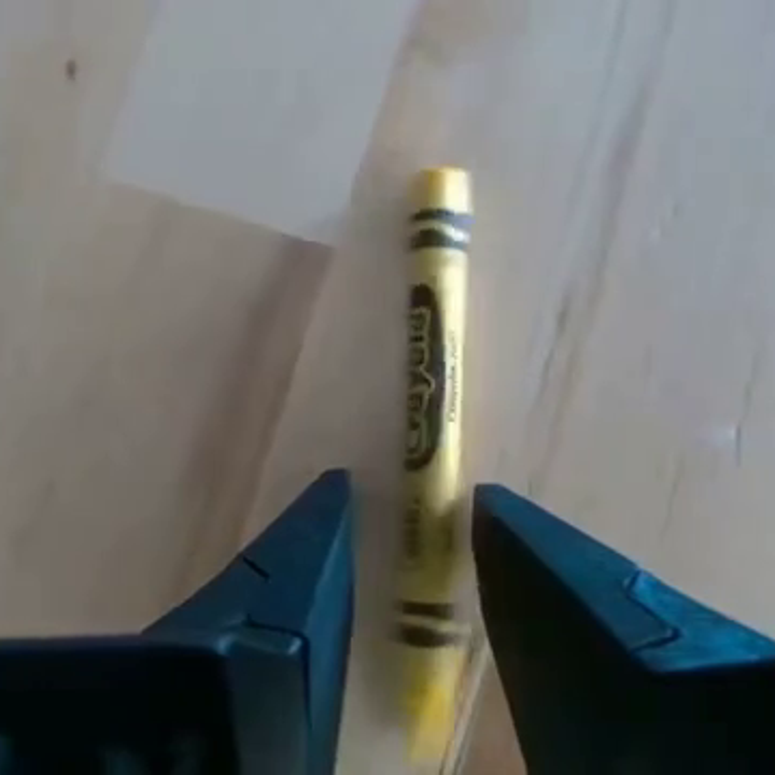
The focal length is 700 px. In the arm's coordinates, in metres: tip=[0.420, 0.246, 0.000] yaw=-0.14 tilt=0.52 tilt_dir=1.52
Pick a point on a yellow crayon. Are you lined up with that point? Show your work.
Yellow crayon: pixel (429, 631)
Where the gripper would land: (432, 507)
Gap right in the image ≈ 0.000 m
Gap up in the image ≈ -0.019 m
Image right, in the arm's axes = (cos(yaw), sin(yaw)) = (cos(-0.14), sin(-0.14)) = (0.990, -0.140)
Image up, in the arm's axes = (-sin(yaw), cos(yaw)) = (0.140, 0.990)
Move = gap right · image right + gap up · image up = 0.000 · (0.990, -0.140) + (-0.019) · (0.140, 0.990) = (-0.003, -0.019) m
Goal = tip + move = (0.420, 0.246) + (-0.003, -0.019) = (0.417, 0.227) m
Distance to move = √((-0.003)² + (-0.019)²) = 0.019 m
Lined up (within 0.02 m)? 0.019 < 0.02, so yes
